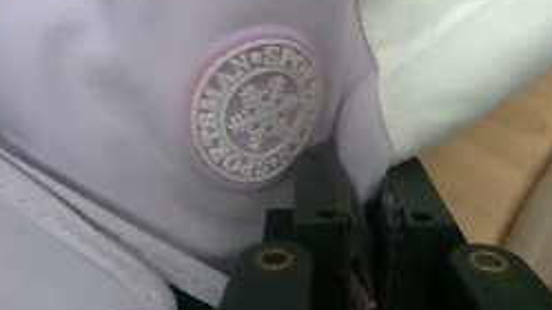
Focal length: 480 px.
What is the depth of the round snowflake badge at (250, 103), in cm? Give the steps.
Real size ≈ 2.3 cm
Edges: (207, 75), (306, 141)
Apparent size = √((306 - 207)² + (141 - 75)²) = 119 px
Depth = focal length · real size / apparent size = 480 · 2.3 / 119 = 9.3 cm
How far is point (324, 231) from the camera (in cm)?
7.8
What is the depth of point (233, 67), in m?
0.086
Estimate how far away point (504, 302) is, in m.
0.062
